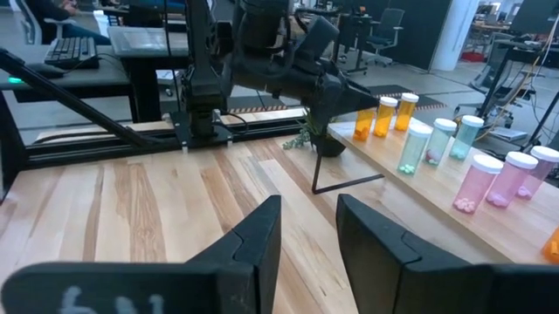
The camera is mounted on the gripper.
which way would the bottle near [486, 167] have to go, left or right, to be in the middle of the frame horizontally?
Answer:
Left
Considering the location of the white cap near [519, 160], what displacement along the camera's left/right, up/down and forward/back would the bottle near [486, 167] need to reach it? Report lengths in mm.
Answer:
44 millimeters right, 7 millimeters up, 12 millimeters forward
